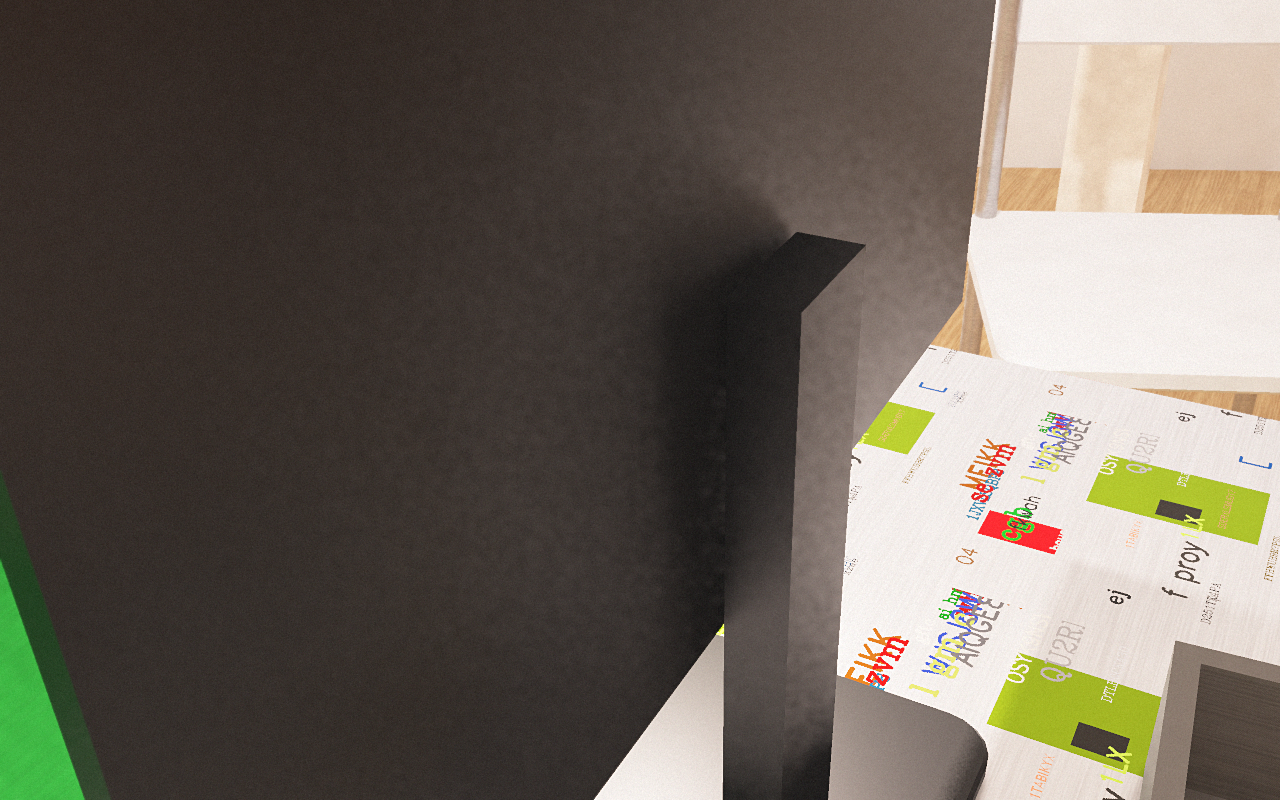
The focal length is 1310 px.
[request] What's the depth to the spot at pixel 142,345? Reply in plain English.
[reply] It's roughly 8.1 in from the lens.
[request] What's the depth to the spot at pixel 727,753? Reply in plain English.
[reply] It's roughly 20.0 in from the lens.
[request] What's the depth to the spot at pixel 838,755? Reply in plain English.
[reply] It's roughly 23.7 in from the lens.
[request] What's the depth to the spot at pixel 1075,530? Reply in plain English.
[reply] It's roughly 29.9 in from the lens.
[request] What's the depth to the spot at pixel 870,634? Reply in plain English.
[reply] It's roughly 27.0 in from the lens.
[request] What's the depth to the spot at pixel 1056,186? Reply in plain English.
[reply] It's roughly 117.5 in from the lens.
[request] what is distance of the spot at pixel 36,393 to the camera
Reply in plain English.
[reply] Maybe 7.5 in.
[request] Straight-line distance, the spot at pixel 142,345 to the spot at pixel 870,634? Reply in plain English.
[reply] Best guess: 21.1 in.
